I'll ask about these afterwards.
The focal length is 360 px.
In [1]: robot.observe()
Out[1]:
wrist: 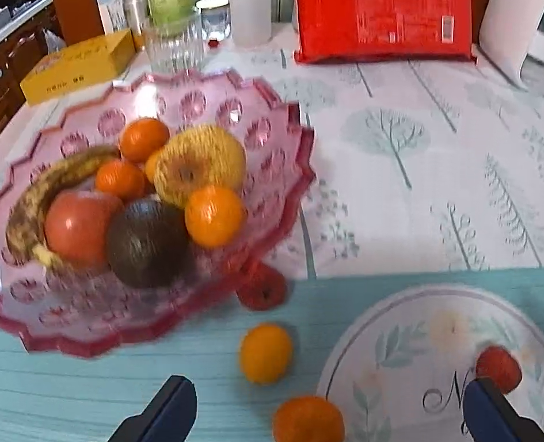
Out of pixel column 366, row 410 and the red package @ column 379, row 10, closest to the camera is pixel column 366, row 410.
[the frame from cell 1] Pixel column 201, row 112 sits 0.325 m from the camera.
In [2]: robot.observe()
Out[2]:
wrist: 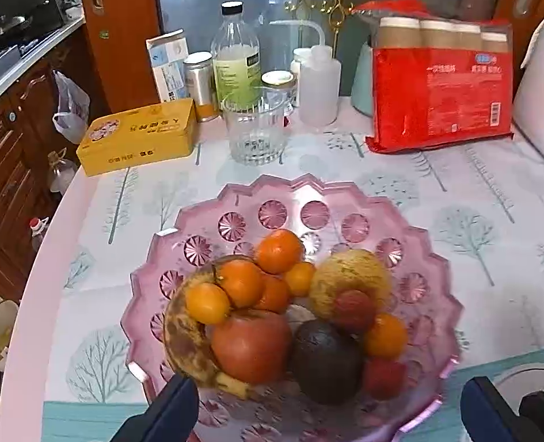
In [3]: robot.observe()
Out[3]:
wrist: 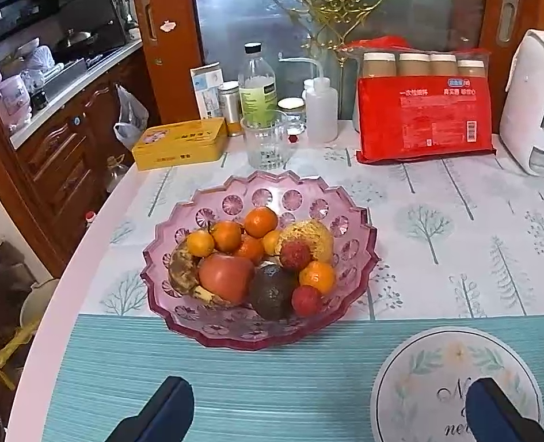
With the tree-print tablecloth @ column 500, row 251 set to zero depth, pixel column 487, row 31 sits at 0.135 m.
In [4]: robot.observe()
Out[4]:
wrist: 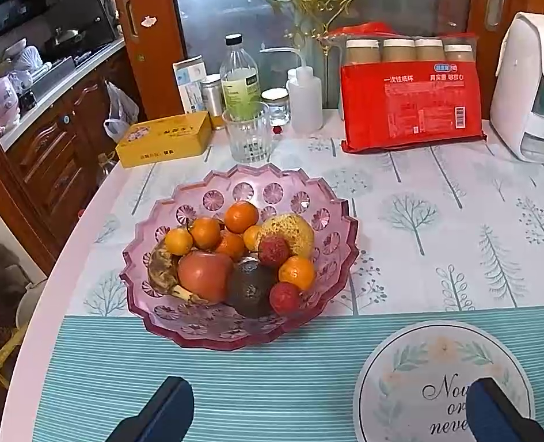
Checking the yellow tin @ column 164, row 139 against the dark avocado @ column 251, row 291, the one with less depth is the dark avocado.
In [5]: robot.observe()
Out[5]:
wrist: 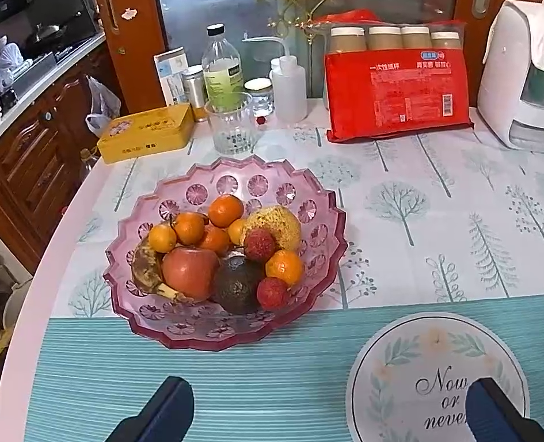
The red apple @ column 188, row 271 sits 0.370 m from the camera.
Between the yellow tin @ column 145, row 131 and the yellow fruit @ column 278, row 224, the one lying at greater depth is the yellow tin.
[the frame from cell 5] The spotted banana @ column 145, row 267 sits 0.371 m from the camera.
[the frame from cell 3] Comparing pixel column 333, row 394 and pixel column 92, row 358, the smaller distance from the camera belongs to pixel column 333, row 394.
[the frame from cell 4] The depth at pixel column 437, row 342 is 0.344 m.
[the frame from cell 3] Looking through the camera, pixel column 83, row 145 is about 1.518 m away.
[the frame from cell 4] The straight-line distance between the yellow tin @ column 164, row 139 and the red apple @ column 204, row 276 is 0.379 m.
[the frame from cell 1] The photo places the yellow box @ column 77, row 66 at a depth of 0.451 m.
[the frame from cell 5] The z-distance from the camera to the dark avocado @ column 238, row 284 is 0.347 m.
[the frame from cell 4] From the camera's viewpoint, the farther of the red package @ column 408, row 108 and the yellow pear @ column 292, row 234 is the red package.
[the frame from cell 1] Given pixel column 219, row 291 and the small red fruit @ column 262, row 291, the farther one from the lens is the small red fruit @ column 262, row 291.
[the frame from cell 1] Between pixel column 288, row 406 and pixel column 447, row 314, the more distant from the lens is pixel column 447, row 314.
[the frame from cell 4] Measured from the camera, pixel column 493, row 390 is 0.083 m away.
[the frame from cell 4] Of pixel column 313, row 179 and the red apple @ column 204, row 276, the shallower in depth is the red apple @ column 204, row 276.
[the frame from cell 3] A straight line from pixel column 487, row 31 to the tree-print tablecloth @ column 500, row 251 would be 0.498 m long.
